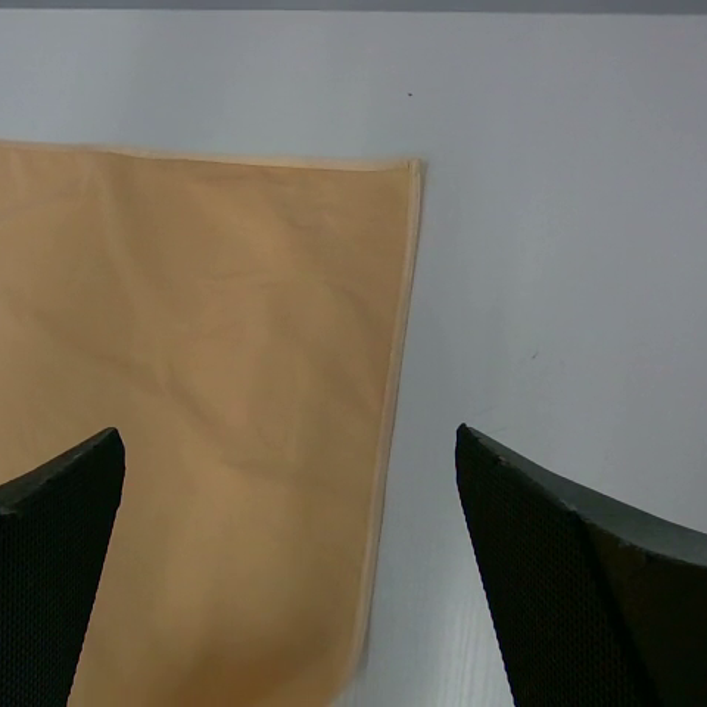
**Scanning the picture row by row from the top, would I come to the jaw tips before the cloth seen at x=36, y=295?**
No.

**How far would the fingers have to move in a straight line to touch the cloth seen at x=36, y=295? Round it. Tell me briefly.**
The Euclidean distance from the gripper fingertips to the cloth seen at x=36, y=295 is 37 cm.

